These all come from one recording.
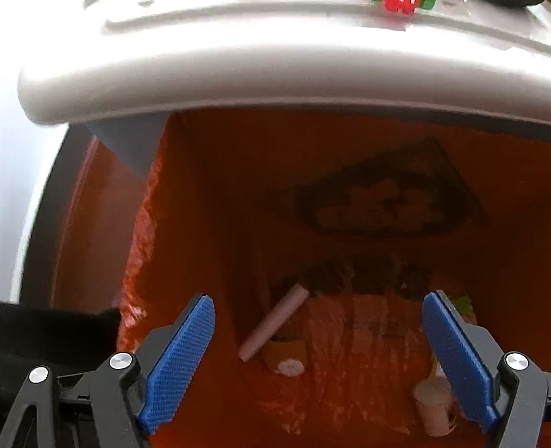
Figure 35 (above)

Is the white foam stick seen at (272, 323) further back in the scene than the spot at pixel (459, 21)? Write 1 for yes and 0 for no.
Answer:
1
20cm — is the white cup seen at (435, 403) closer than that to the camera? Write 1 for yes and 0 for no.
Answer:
0
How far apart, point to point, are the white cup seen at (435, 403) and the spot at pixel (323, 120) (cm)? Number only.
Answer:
37.0
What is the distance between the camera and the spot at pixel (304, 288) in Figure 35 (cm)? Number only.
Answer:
41.6
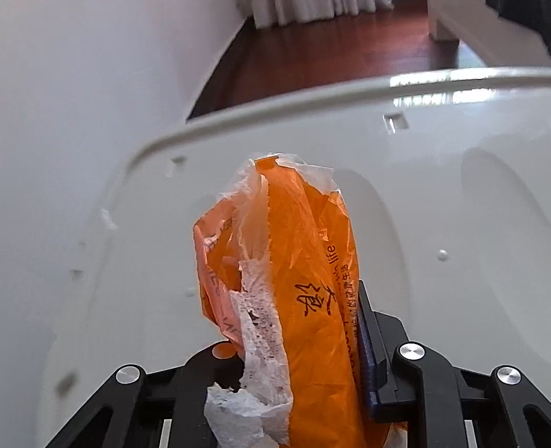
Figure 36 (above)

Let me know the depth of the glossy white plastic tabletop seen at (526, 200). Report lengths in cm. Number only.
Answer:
18.7
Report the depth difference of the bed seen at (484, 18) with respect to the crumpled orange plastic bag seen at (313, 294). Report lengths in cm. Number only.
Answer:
55.5
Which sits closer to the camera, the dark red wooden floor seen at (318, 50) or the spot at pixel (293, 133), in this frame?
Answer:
spot at pixel (293, 133)
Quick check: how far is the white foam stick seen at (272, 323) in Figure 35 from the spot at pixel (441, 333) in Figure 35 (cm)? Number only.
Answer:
32.4
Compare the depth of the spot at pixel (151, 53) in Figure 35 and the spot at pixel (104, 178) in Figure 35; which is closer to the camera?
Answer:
spot at pixel (151, 53) in Figure 35
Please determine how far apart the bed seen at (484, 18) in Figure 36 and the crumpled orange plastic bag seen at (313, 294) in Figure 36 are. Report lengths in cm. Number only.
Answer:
101.3
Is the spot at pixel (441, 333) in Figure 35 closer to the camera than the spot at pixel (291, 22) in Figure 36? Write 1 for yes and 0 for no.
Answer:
1
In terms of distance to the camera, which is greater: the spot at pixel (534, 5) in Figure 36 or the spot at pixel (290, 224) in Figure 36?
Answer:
spot at pixel (534, 5) in Figure 36
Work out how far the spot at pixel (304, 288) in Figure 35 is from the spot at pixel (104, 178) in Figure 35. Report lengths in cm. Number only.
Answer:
43.4
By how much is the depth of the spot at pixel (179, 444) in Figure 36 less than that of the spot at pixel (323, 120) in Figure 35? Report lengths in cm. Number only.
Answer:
13.5
